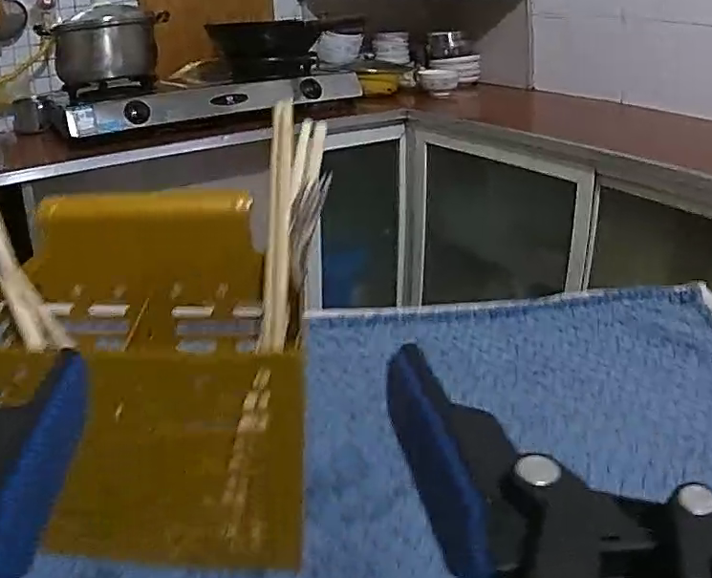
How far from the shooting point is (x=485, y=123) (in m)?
1.225

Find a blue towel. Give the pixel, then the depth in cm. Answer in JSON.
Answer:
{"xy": [596, 394], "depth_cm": 39.3}

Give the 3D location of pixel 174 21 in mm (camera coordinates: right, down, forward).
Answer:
(-506, -767, 1505)

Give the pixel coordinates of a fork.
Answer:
(312,203)

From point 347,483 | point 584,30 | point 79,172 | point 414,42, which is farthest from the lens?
point 414,42

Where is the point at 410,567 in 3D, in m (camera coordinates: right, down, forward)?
(0.032, 0.139, 0.271)

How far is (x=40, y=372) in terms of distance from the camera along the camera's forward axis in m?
0.204

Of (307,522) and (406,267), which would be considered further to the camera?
(406,267)

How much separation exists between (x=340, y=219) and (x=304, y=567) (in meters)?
1.200

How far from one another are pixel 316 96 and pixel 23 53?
0.815 meters

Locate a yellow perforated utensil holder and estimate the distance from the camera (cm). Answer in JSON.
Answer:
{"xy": [176, 451], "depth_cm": 22.6}

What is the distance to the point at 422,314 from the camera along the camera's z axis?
19.61 inches

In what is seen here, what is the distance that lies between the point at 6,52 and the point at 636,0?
173.4cm

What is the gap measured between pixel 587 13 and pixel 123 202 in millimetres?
1641

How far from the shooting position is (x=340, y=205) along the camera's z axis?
141.0 centimetres

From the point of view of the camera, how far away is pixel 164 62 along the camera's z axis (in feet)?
5.015

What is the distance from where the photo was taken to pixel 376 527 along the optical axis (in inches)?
11.62

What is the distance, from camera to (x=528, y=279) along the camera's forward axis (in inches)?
50.28

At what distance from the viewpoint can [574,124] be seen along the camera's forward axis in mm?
1221

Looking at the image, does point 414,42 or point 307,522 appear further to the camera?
point 414,42
